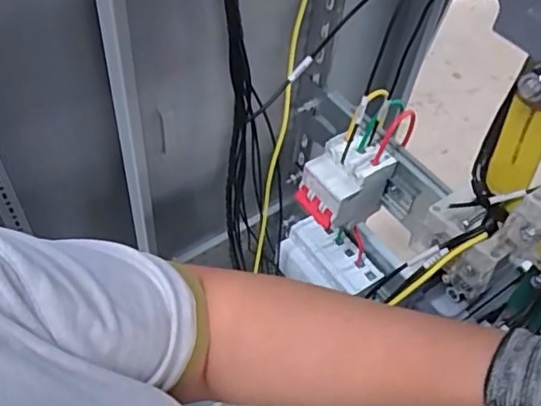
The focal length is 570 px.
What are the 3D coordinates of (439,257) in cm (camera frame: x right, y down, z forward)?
(11.3, 3.7, 38.0)

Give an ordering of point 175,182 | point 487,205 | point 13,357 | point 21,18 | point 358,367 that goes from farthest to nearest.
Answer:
1. point 175,182
2. point 21,18
3. point 487,205
4. point 358,367
5. point 13,357

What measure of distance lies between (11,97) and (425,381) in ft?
1.34

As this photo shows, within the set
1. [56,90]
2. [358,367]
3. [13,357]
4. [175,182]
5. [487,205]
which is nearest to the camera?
[13,357]

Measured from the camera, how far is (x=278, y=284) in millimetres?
366

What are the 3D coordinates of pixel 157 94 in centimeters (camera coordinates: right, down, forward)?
(-10.0, -9.6, 50.1)

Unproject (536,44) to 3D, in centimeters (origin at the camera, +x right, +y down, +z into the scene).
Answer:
(13.8, -8.2, 29.3)

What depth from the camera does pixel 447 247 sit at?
1.250ft

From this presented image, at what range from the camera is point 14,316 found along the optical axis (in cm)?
23.9

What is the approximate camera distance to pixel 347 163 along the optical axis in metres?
0.52

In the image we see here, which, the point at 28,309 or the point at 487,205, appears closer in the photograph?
the point at 28,309

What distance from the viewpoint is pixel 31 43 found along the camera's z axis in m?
0.45

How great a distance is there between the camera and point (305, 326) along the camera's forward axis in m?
0.33

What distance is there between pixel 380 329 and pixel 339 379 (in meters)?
0.04

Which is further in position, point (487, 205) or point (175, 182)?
point (175, 182)

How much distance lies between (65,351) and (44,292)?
2.8cm

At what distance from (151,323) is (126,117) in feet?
0.81

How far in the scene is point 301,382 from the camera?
0.33m

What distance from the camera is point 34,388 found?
0.23m

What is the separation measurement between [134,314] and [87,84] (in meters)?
0.28

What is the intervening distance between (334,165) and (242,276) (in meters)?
0.19

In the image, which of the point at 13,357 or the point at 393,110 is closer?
the point at 13,357

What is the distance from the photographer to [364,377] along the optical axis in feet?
1.00
